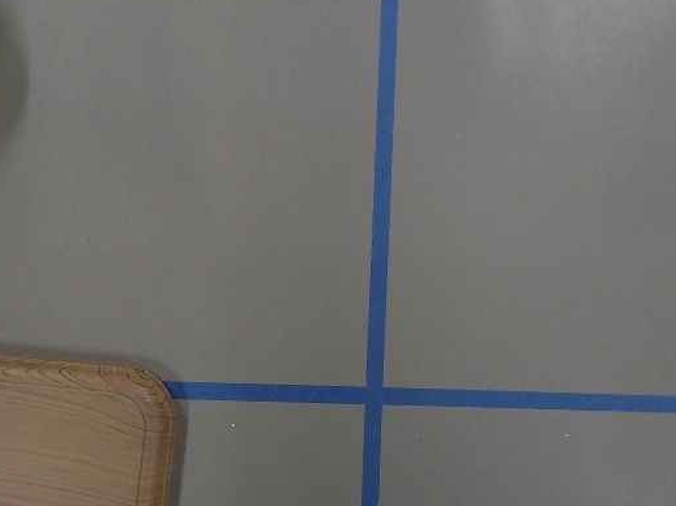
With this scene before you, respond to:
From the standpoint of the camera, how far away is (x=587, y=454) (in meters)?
0.345

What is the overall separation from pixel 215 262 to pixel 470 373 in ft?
0.521

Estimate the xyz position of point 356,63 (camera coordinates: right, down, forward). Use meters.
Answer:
(0.011, -0.111, 0.357)

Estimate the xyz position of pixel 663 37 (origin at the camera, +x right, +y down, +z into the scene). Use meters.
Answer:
(0.198, -0.131, 0.362)

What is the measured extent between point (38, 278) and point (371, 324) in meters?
0.188

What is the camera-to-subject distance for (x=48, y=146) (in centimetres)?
35.0

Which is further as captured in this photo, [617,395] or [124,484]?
[617,395]

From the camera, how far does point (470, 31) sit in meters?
0.360

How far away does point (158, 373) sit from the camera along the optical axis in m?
0.343

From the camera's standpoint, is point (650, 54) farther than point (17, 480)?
Yes

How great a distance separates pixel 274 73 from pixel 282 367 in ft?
0.556

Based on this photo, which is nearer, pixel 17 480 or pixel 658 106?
pixel 17 480

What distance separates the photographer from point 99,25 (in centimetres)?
35.5

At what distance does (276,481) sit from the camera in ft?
1.117

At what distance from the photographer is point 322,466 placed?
342mm

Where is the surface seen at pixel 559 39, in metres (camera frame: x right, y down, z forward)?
(0.133, -0.128, 0.360)

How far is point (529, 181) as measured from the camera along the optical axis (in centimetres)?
35.5

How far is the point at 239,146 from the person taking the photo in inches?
13.87

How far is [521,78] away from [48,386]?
1.040ft

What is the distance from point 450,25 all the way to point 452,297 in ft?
0.531

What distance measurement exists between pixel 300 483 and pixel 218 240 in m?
0.144
